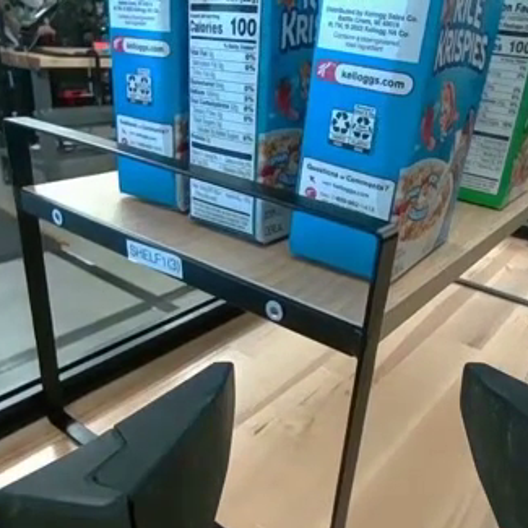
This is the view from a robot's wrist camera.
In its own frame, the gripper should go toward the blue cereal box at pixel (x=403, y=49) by 1.8 cm right and 7.1 cm up.
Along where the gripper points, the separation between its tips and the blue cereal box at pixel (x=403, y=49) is 7.1 cm.
